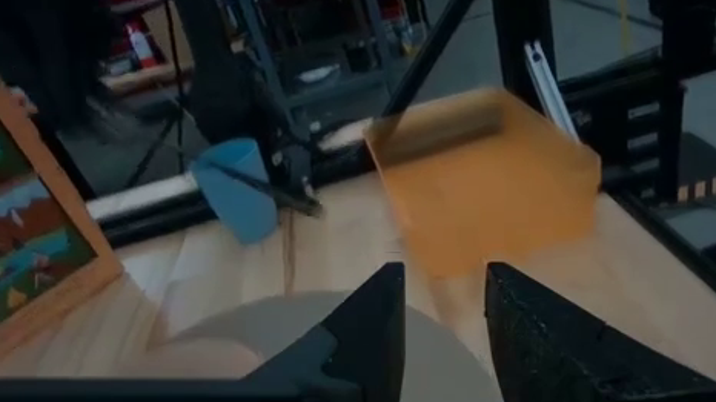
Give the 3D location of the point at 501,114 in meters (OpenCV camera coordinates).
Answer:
(0.187, -0.113, 0.631)

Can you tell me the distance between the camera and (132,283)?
1.981 ft

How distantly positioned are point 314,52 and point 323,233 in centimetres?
311.6

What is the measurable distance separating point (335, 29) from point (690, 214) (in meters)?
2.621

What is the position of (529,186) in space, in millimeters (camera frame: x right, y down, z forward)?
(191, -16, 537)

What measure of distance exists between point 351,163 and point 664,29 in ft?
1.529

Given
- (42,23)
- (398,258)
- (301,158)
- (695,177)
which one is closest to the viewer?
(42,23)

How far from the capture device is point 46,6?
305mm

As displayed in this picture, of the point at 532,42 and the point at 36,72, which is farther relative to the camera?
the point at 532,42

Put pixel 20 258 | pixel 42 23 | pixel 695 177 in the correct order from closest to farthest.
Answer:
pixel 42 23, pixel 20 258, pixel 695 177

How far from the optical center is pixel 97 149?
3924 millimetres

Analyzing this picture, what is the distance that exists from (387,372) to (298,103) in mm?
3028

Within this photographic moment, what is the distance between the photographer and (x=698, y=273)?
14.31 inches

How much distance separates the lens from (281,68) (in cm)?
338.4

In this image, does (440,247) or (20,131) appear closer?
(440,247)

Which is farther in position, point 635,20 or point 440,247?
point 635,20

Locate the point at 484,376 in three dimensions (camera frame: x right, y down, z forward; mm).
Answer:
(91, 126, 347)

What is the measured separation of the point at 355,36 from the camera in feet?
11.017

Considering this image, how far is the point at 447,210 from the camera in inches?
21.32

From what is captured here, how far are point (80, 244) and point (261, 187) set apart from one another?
0.696 ft

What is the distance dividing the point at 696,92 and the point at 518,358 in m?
2.929

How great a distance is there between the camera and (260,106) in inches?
24.64

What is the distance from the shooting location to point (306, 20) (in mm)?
3504
